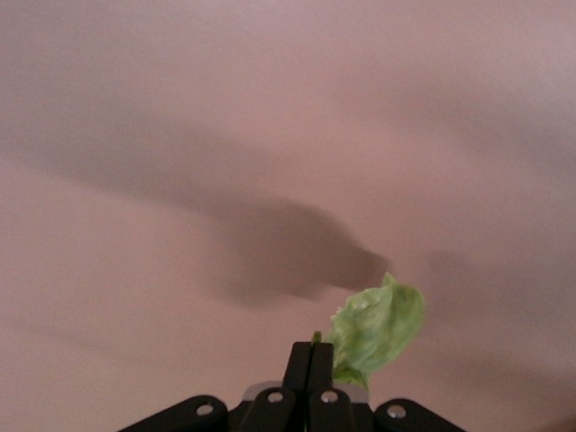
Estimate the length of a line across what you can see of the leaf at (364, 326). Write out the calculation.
Physical span ≈ 3.4 cm
Opposite edges: (340, 307), (398, 355)
Span in the image = √((398 - 340)² + (355 - 307)²) = 75 px
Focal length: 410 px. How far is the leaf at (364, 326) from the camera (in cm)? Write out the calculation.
Distance from the camera = focal length × physical span / span in the image = 410 × 3.4 / 75 = 18.6 cm
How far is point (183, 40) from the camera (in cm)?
22.9
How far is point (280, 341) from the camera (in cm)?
32.0
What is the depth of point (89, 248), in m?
0.30
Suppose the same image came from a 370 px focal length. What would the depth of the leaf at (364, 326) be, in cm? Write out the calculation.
Distance from the camera = focal length × physical span / span in the image = 370 × 3.4 / 75 = 16.8 cm
